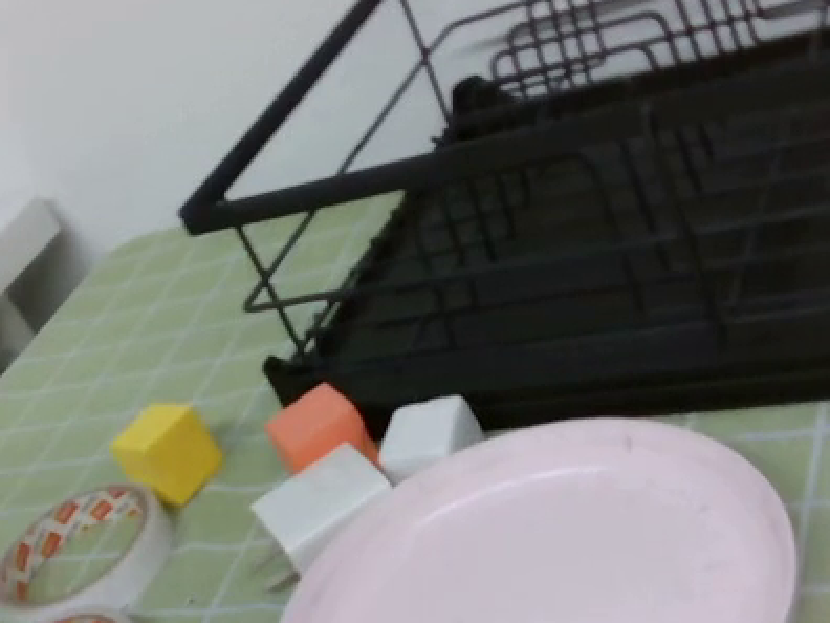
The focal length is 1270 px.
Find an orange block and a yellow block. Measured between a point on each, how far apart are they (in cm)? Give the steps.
Orange block: pixel (321, 420), depth ≈ 54.0 cm
Yellow block: pixel (168, 452), depth ≈ 59.6 cm
Gap in the image plane ≈ 7.2 cm
Depth gap = 59.6 - 54.0 = 5.6 cm
Straight-line distance = sqrt(gap in the image plane^2 + depth gap^2) = sqrt(7.2^2 + 5.6^2) = 9.1 cm
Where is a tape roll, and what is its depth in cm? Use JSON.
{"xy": [122, 584], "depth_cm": 56.1}
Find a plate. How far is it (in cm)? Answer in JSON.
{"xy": [550, 619], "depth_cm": 45.0}
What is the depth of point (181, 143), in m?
0.906
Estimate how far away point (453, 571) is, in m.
0.487
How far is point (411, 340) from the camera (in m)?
0.581
